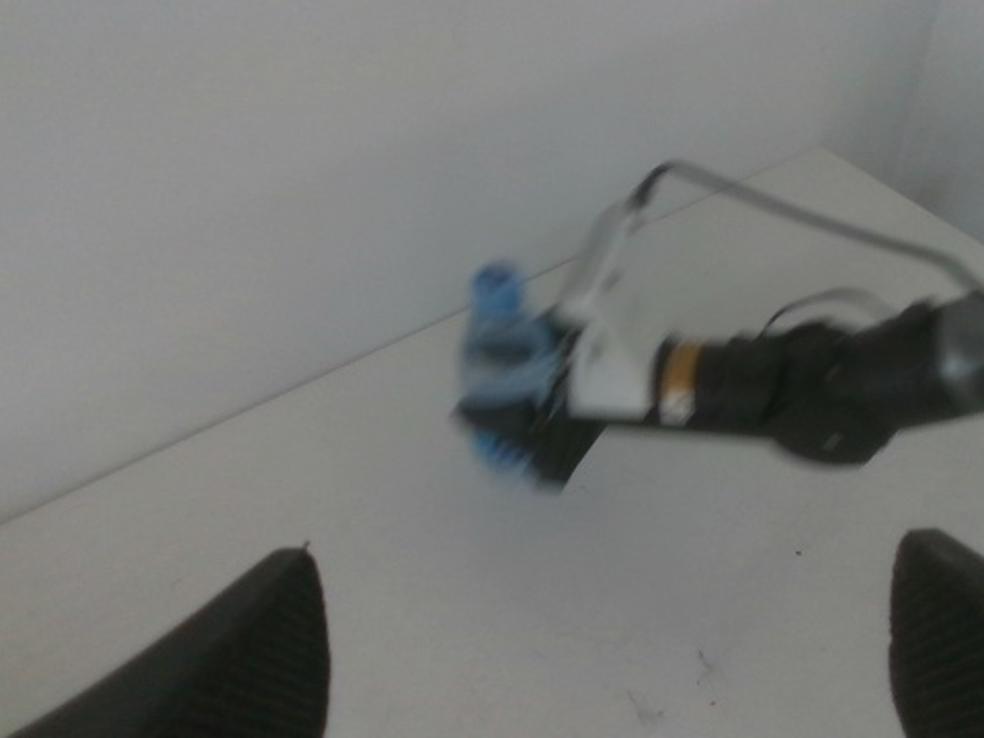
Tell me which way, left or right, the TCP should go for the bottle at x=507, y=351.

Left

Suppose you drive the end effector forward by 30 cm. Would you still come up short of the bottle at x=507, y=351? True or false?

True

